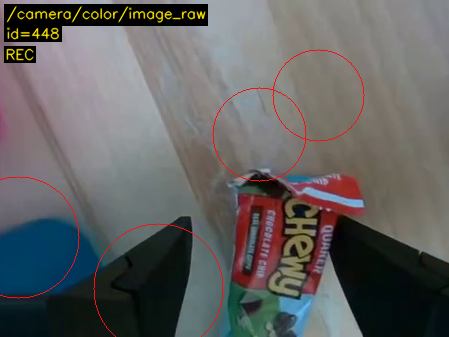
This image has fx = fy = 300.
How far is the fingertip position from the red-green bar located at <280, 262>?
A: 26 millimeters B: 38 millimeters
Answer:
A
